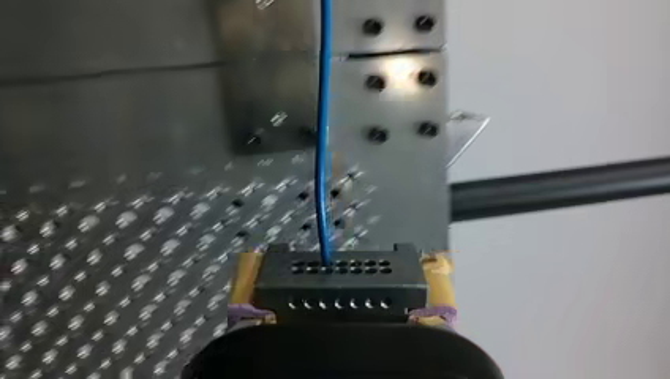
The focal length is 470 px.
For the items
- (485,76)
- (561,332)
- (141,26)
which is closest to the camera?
(141,26)

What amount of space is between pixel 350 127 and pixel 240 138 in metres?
0.06

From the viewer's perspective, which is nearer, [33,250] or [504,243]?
[33,250]

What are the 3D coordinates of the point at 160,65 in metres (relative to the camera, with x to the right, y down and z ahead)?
(-0.090, -0.070, 0.245)

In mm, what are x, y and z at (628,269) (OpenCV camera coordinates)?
(222, 51, 365)

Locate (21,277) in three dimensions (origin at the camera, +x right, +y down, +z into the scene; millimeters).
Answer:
(-174, 41, 263)

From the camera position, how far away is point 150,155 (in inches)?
10.10

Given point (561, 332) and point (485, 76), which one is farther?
point (561, 332)

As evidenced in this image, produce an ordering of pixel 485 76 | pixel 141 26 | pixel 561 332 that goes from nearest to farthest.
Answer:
pixel 141 26, pixel 485 76, pixel 561 332

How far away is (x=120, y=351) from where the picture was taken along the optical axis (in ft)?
0.94

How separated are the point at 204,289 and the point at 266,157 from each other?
8.9 cm

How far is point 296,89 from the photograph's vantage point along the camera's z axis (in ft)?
0.84

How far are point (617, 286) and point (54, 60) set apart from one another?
0.40 meters

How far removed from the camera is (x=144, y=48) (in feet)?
0.79

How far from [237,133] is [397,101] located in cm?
9.1

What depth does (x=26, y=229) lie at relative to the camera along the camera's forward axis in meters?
0.26

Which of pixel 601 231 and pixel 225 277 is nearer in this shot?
pixel 225 277

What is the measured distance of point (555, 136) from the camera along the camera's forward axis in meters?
0.33

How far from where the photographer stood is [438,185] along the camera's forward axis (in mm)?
290

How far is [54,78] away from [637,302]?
425mm

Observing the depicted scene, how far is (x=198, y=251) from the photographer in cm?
27.7

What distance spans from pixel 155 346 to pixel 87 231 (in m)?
0.08

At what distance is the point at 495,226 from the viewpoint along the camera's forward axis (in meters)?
0.34
